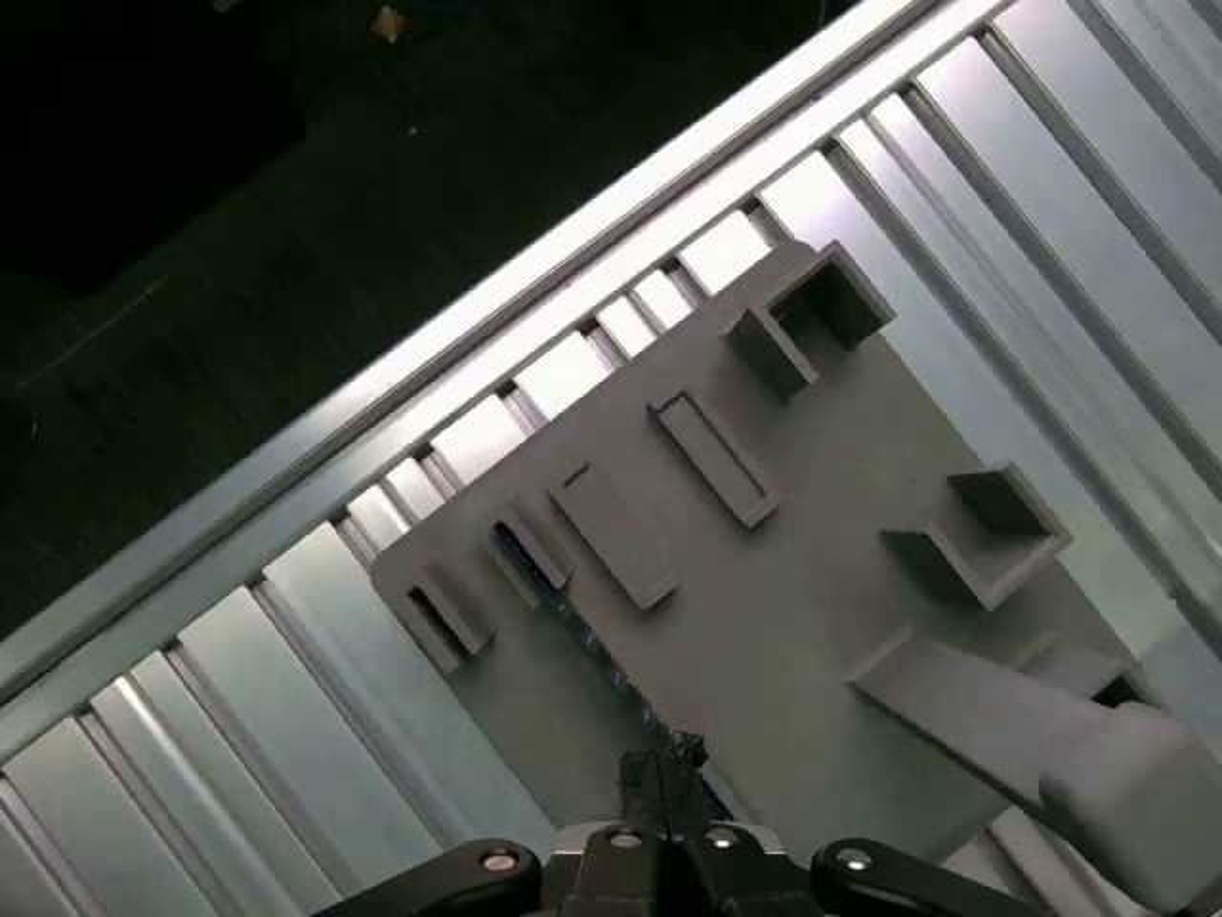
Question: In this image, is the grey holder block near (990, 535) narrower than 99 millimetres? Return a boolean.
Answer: true

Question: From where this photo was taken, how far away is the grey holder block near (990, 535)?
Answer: It's roughly 276 millimetres from the lens.

